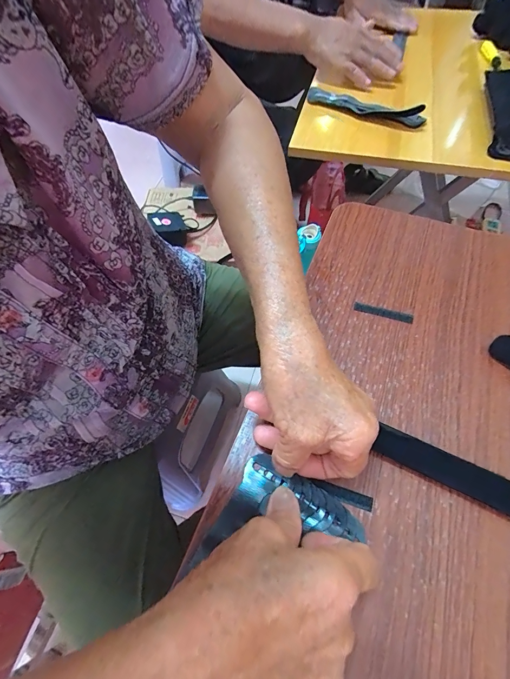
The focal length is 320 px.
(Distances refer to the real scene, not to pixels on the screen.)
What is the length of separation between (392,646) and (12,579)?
44.0 cm

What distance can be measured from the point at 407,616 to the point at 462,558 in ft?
0.17

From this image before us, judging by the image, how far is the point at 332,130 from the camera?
0.56 metres

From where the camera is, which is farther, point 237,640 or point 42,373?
point 42,373

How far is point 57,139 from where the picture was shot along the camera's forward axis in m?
0.17

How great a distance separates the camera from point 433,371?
0.28 meters

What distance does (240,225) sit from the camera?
0.23 m

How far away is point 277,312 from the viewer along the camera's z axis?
194 millimetres

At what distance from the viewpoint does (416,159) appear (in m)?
0.47

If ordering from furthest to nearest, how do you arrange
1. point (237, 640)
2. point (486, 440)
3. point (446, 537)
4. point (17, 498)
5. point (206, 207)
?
1. point (206, 207)
2. point (17, 498)
3. point (486, 440)
4. point (446, 537)
5. point (237, 640)

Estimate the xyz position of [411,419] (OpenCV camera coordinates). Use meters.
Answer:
(0.127, 0.065, 0.258)

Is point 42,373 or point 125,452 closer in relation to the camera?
point 42,373

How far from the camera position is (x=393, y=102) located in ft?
1.92

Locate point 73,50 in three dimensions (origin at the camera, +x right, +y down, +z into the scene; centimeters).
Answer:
(-9.6, -15.4, 16.9)

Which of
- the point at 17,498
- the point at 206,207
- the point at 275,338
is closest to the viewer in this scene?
the point at 275,338

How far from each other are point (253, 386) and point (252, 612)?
0.69 m

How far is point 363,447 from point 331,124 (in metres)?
0.58

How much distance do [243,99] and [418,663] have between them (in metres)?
0.40

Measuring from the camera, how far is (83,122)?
0.600ft

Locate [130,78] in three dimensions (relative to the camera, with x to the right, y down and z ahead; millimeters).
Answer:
(-75, -157, 191)

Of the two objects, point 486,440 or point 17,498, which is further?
point 17,498

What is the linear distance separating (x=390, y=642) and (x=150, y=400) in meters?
0.27

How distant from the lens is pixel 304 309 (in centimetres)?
20.1
